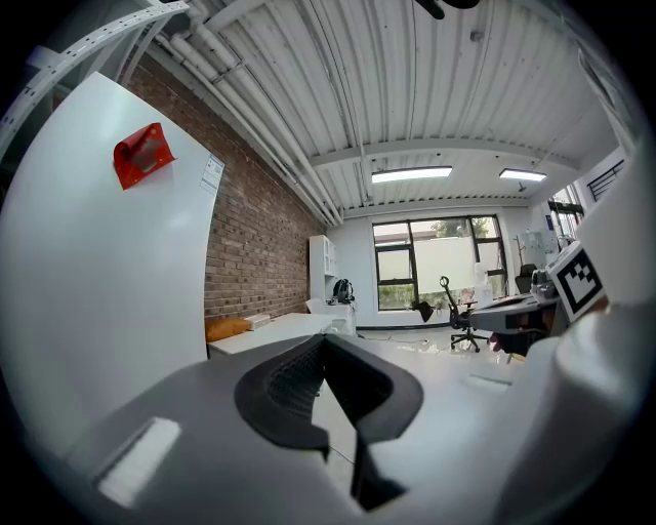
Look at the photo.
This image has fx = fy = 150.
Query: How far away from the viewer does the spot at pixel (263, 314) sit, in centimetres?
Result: Roughly 145.0 centimetres.
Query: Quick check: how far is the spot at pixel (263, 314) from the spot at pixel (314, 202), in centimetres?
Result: Roughly 204.8 centimetres.
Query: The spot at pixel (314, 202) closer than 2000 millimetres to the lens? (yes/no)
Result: No.
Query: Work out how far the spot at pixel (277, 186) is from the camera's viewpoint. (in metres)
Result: Roughly 1.826 metres.
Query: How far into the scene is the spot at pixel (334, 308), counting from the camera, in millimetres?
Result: Roughly 2314 millimetres.
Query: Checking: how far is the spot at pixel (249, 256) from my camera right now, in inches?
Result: Roughly 52.4 inches.
